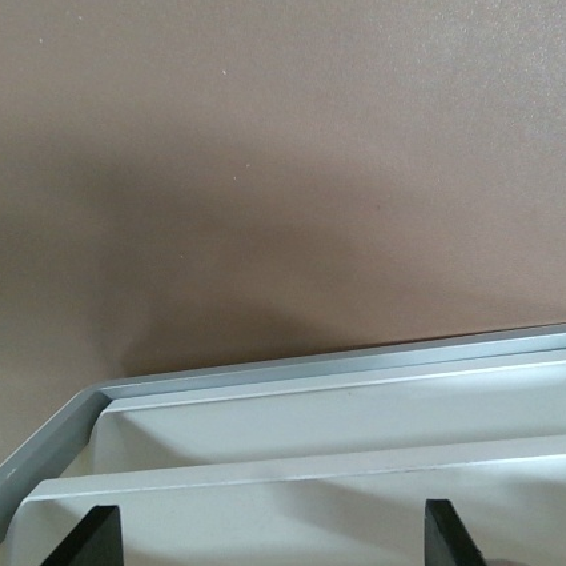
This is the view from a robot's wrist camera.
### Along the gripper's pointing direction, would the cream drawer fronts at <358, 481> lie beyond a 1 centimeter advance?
Yes

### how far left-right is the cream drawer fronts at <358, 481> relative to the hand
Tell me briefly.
About 2.8 centimeters right, I think.

